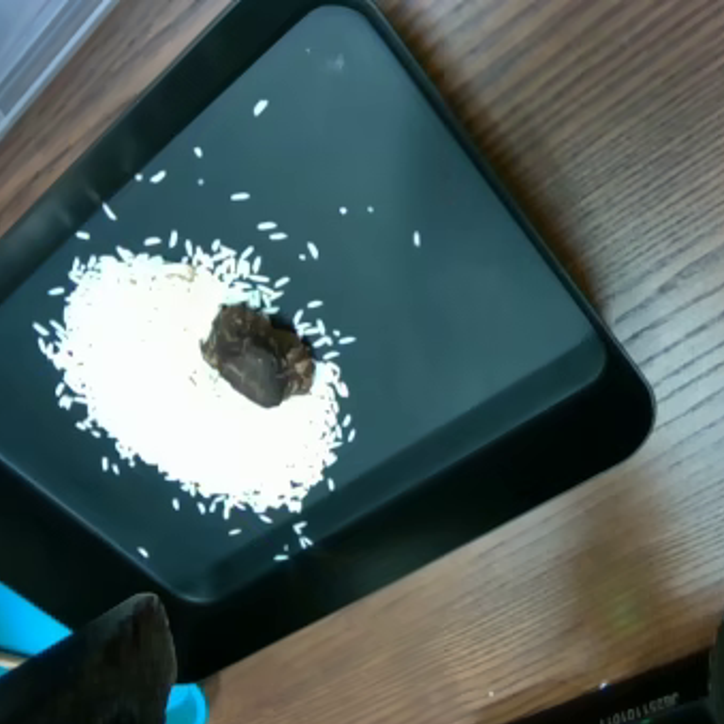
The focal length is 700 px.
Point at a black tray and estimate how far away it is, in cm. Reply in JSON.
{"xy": [498, 404], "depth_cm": 28.5}
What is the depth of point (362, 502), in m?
0.315
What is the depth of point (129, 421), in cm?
29.7
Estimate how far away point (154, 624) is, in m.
0.091
